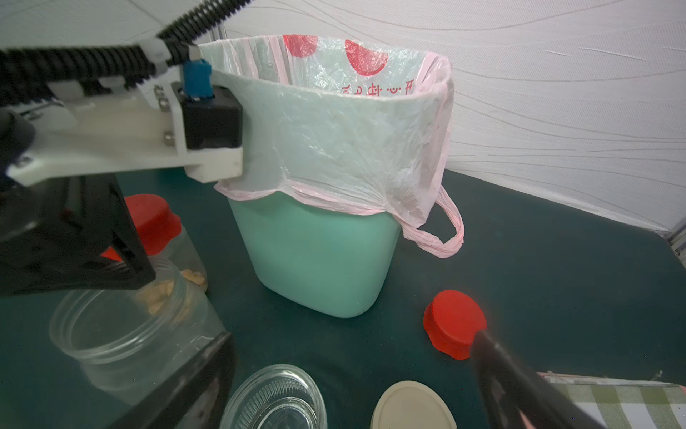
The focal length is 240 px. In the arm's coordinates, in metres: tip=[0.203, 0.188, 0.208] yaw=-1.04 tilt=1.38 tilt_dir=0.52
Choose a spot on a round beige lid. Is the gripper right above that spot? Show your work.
Round beige lid: pixel (411, 407)
Going straight down, the gripper lands: below the picture
Gap right in the picture ≈ 0.067 m
Gap up in the picture ≈ 0.033 m
Picture right, in the arm's axes = (cos(yaw), sin(yaw)) = (cos(-1.04), sin(-1.04)) = (0.506, -0.862)
Picture up, in the arm's axes = (-sin(yaw), cos(yaw)) = (0.862, 0.506)
Move = gap right × picture right + gap up × picture up = 0.067 × (0.506, -0.862) + 0.033 × (0.862, 0.506) = (0.062, -0.041) m
Goal = tip + move = (0.203, 0.188) + (0.062, -0.041) = (0.265, 0.147) m
Distance to move = √(0.062² + (-0.041)²) = 0.074 m
Lined up (within 0.02 m)? 0.074 ≥ 0.02, so no
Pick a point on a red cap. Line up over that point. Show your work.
Red cap: pixel (453, 316)
Going straight down, the gripper lands: below the picture
Gap right in the picture ≈ 0.130 m
Gap up in the picture ≈ 0.113 m
Picture right, in the arm's axes = (cos(yaw), sin(yaw)) = (cos(-1.04), sin(-1.04)) = (0.506, -0.862)
Picture up, in the arm's axes = (-sin(yaw), cos(yaw)) = (0.862, 0.506)
Move = gap right × picture right + gap up × picture up = 0.130 × (0.506, -0.862) + 0.113 × (0.862, 0.506) = (0.163, -0.055) m
Goal = tip + move = (0.203, 0.188) + (0.163, -0.055) = (0.366, 0.133) m
Distance to move = √(0.163² + (-0.055)²) = 0.172 m
Lined up already (within 0.02 m)? 0.172 ≥ 0.02, so no
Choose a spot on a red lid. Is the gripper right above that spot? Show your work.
Red lid: pixel (158, 224)
Going straight down, the gripper lands: below the picture
Gap right in the picture ≈ -0.193 m
Gap up in the picture ≈ 0.136 m
Picture right, in the arm's axes = (cos(yaw), sin(yaw)) = (cos(-1.04), sin(-1.04)) = (0.506, -0.862)
Picture up, in the arm's axes = (-sin(yaw), cos(yaw)) = (0.862, 0.506)
Move = gap right × picture right + gap up × picture up = -0.193 × (0.506, -0.862) + 0.136 × (0.862, 0.506) = (0.020, 0.235) m
Goal = tip + move = (0.203, 0.188) + (0.020, 0.235) = (0.223, 0.423) m
Distance to move = √(0.020² + 0.235²) = 0.236 m
Lined up (within 0.02 m)? 0.236 ≥ 0.02, so no
